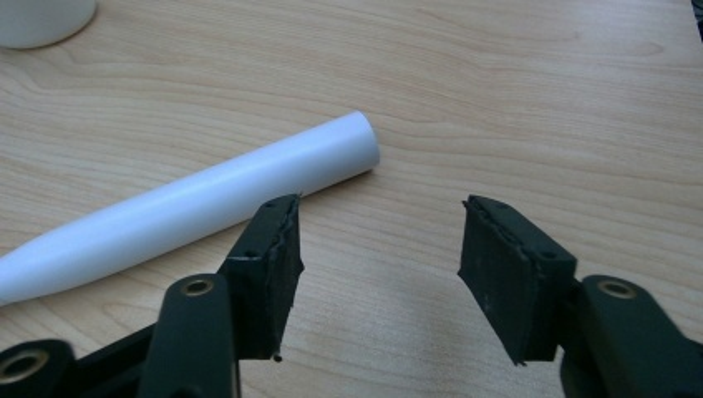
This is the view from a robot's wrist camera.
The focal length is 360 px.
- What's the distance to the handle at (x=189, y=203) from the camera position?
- The handle at (x=189, y=203) sits about 14.0 cm away.
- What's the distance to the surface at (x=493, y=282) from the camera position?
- The surface at (x=493, y=282) sits about 8.3 cm away.
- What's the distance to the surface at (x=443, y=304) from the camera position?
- The surface at (x=443, y=304) sits about 13.1 cm away.
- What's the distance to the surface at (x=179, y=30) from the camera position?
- The surface at (x=179, y=30) sits about 23.3 cm away.
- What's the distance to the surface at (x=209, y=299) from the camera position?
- The surface at (x=209, y=299) sits about 6.4 cm away.
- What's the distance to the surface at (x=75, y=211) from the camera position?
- The surface at (x=75, y=211) sits about 16.0 cm away.
